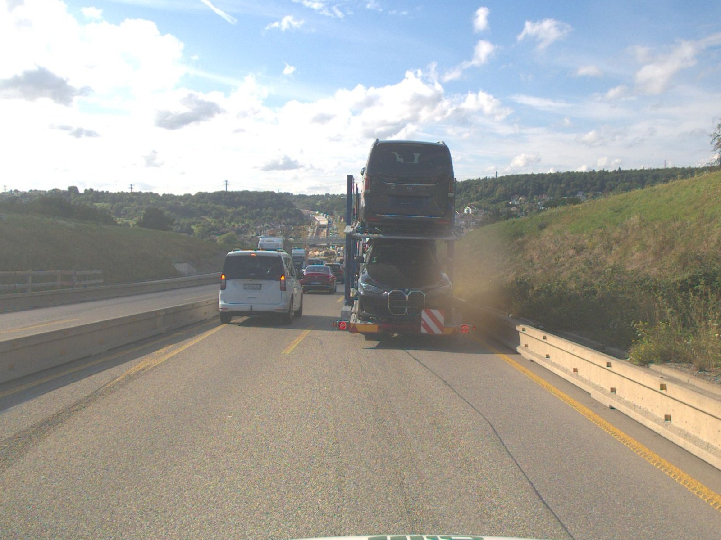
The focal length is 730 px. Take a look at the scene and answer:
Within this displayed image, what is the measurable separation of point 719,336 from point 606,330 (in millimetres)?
4032

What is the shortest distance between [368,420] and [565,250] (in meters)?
35.3

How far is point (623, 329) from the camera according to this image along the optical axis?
14223mm

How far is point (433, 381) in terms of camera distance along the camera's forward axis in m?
9.61

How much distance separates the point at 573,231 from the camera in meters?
45.8

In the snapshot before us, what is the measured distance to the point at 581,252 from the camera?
37.2m

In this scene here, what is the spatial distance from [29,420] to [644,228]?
31.4m

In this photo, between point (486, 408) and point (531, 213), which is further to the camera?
point (531, 213)

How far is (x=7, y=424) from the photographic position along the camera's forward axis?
6.95 m

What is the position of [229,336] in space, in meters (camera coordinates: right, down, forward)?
(-2.73, 1.33, 15.30)

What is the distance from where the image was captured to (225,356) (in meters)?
12.1

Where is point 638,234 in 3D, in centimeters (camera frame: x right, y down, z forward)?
(1295, -158, 3344)

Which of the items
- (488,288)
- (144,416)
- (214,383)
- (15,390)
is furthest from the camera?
(488,288)

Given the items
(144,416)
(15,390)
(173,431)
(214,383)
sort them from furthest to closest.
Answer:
1. (214,383)
2. (15,390)
3. (144,416)
4. (173,431)

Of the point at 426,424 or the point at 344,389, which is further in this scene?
the point at 344,389

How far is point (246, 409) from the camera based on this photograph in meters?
7.62

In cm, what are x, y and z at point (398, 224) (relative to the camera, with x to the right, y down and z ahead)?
(75, -87, 1435)

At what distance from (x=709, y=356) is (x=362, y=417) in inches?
237

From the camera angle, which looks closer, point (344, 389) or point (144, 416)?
point (144, 416)

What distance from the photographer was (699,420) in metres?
6.07

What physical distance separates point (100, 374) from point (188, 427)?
3.77 metres

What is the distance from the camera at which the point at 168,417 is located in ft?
24.1

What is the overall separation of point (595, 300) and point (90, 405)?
37.6 ft
